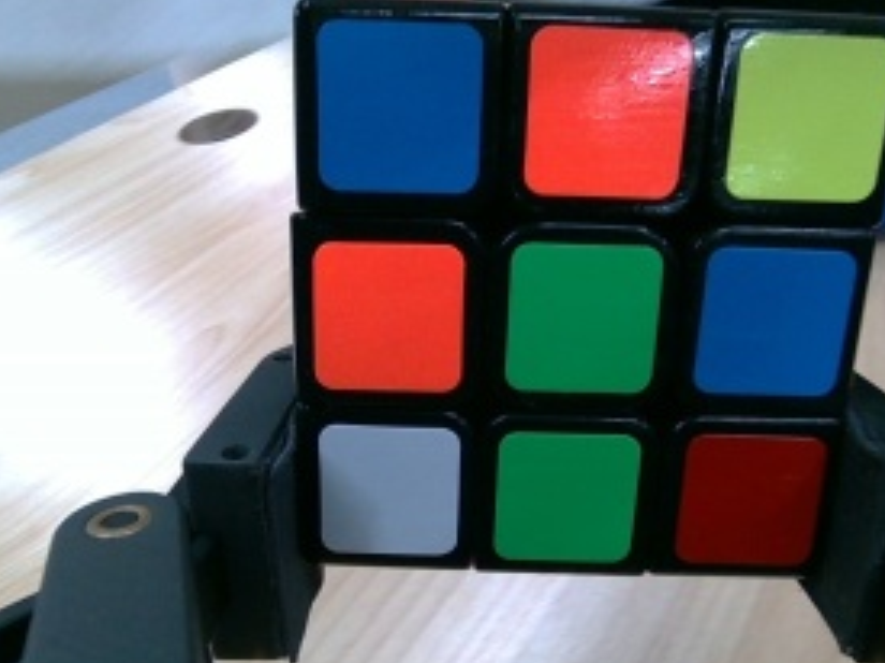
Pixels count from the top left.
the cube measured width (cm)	1.7
